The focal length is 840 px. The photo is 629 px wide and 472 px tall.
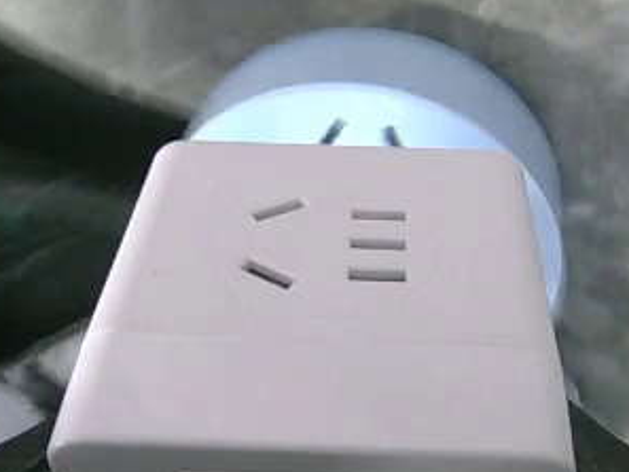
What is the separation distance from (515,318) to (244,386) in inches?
1.39

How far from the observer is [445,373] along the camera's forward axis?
3.85 inches

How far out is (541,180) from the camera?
0.615 ft

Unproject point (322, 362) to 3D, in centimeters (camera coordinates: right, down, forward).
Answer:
(0.1, 1.5, 10.0)

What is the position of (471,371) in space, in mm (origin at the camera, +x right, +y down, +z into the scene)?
(19, 16, 98)

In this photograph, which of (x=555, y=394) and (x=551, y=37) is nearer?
(x=555, y=394)

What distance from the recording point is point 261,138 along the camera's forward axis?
0.195 m

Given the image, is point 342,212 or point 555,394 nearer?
point 555,394

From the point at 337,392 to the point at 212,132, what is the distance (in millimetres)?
112

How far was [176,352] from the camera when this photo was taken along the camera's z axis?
0.101m

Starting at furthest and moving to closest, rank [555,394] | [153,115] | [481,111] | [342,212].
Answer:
[153,115], [481,111], [342,212], [555,394]

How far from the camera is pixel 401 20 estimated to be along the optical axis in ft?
0.704

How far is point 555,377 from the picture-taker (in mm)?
99

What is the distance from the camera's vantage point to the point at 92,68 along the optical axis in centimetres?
33.1

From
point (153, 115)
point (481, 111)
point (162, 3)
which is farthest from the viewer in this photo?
point (162, 3)

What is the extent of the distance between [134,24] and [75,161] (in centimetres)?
10.4

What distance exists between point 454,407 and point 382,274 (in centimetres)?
2.3

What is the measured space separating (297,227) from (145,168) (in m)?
0.107

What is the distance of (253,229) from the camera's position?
0.118 metres

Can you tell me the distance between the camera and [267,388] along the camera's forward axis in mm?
97

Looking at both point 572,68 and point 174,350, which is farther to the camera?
point 572,68

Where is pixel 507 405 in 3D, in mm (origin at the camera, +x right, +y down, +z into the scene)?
(22, 20, 95)

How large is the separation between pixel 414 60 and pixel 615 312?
0.292 feet
